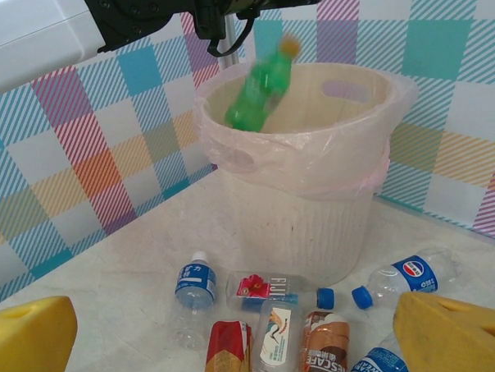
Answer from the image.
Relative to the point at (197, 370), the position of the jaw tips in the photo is higher.
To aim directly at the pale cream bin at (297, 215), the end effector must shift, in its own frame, down.
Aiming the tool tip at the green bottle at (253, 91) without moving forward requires 2.9 cm right and 0.3 cm up.
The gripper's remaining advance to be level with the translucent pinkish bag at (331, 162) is 26.8 cm.
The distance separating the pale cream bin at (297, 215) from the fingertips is 33.9 cm.
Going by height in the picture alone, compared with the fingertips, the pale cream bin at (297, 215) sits higher.
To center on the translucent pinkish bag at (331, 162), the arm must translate right.
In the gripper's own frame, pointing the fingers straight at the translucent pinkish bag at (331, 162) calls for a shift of 11.1 cm right and 5.7 cm down.
